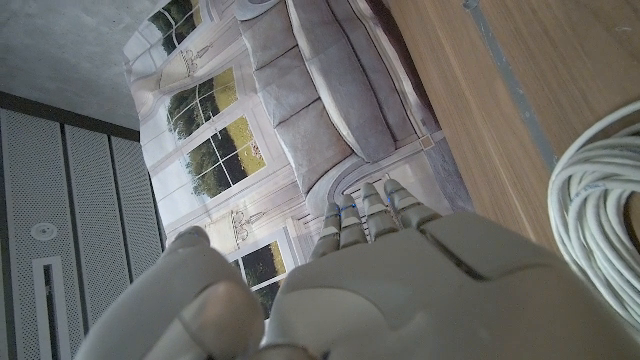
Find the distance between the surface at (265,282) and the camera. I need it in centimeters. About 59.9 centimetres.
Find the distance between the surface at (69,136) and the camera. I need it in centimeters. About 117.1 centimetres.
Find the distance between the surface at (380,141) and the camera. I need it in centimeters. About 54.6 centimetres.
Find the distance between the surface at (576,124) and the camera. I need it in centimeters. About 17.5 centimetres.
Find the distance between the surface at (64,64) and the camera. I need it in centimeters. About 97.4 centimetres.
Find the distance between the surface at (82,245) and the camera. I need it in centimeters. About 106.0 centimetres.
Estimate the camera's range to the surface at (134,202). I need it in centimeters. About 125.1 centimetres.
